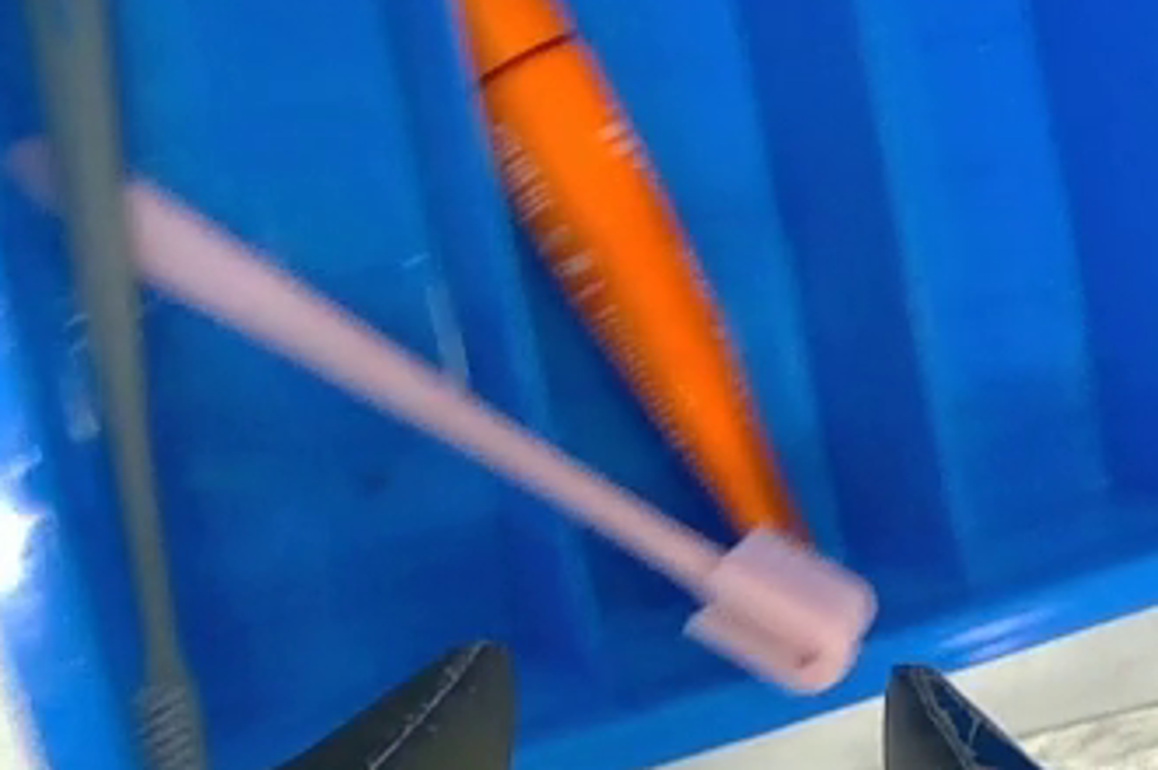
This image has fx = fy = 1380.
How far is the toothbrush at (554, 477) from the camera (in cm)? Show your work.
True size ~ 15.5 cm
Edges: (132, 229), (855, 655)
Size in the image = sqrt((855 - 132)**2 + (655 - 229)**2) = 839 px
Depth = focal length * true size / size in the image = 1380 * 15.5 / 839 = 25.5 cm
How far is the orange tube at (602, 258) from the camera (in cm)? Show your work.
True size ~ 2.8 cm
Edges: (556, 281), (676, 223)
Size in the image = sqrt((676 - 556)**2 + (281 - 223)**2) = 133 px
Depth = focal length * true size / size in the image = 1380 * 2.8 / 133 = 29.1 cm
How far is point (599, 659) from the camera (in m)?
0.262
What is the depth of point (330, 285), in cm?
29.0
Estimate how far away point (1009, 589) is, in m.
0.274
